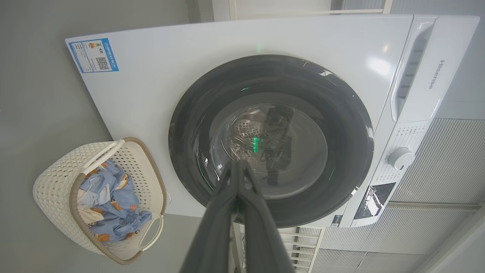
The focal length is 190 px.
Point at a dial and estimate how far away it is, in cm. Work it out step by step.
Pixel: (401, 158)
Edge pixels: (393, 167), (410, 149)
Span in the image = √((410 − 393)² + (167 − 149)²) = 25 px
Real span ≈ 5.2 cm
Distance = focal length × real span ÷ span in the image = 190 × 5.2 ÷ 25 = 39.5 cm
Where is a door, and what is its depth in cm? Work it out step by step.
Pixel: (340, 124)
Edge pixels: (174, 109), (369, 166)
Span in the image = √((369 − 174)² + (166 − 109)²) = 203 px
Real span ≈ 44.0 cm
Distance = focal length × real span ÷ span in the image = 190 × 44.0 ÷ 203 = 41.2 cm
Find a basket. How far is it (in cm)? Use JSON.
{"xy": [57, 170], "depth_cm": 34.5}
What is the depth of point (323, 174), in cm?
46.8
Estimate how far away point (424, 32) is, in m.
0.30
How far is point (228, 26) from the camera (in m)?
0.33
